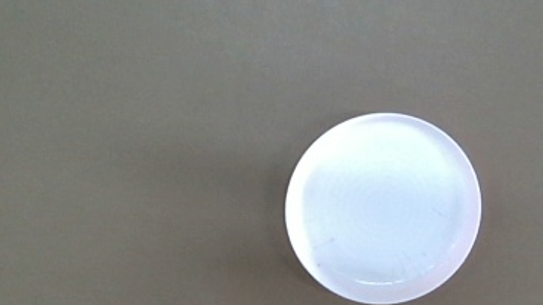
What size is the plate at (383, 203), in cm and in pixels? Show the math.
Real size ≈ 18.7 cm
Opposite edges: (285, 209), (480, 209)
Size in the image = 480 − 285 = 195 px
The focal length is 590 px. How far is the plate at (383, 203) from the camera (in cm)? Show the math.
Depth = focal length × real size ÷ size in the image = 590 × 18.7 ÷ 195 = 56.6 cm
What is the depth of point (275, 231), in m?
0.574
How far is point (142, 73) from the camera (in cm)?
54.3
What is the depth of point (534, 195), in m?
0.576
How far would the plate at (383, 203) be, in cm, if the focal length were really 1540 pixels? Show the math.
Depth = focal length × real size ÷ size in the image = 1540 × 18.7 ÷ 195 = 147.7 cm
